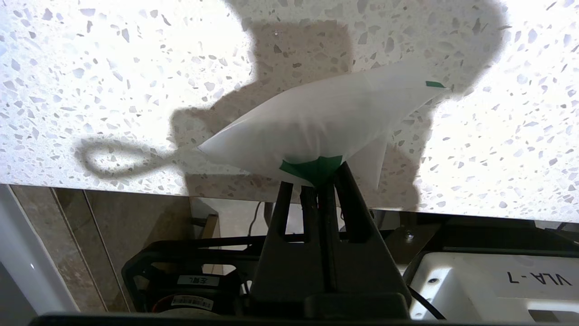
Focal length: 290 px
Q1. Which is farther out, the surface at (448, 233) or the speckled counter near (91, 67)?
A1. the surface at (448, 233)

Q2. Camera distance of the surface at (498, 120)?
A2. about 12.8 cm

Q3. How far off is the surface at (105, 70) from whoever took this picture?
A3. about 11.7 cm

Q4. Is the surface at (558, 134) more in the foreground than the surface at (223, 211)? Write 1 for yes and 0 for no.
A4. 1

